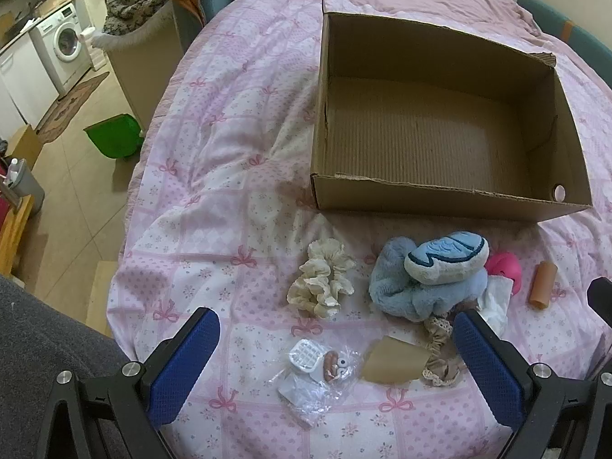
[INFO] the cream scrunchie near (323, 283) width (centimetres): 5
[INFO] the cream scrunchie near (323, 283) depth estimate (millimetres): 207
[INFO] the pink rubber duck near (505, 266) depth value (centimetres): 21
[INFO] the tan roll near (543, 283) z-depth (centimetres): 23
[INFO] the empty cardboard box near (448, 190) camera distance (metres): 0.19
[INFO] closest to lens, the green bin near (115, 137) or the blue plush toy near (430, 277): blue plush toy
